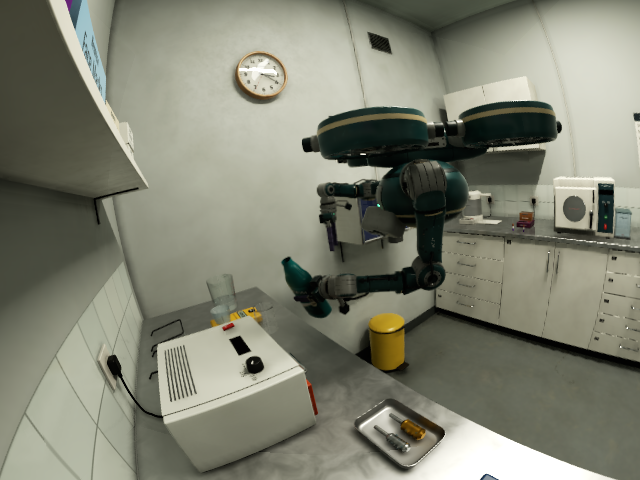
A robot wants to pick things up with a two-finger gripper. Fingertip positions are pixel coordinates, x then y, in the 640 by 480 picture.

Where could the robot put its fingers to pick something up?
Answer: [[404, 438], [426, 432]]

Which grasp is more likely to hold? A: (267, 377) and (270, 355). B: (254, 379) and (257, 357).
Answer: B

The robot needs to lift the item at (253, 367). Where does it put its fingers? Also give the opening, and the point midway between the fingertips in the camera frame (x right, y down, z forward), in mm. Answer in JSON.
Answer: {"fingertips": [[242, 371], [269, 363]], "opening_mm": 52, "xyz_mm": [-116, 232, 450]}

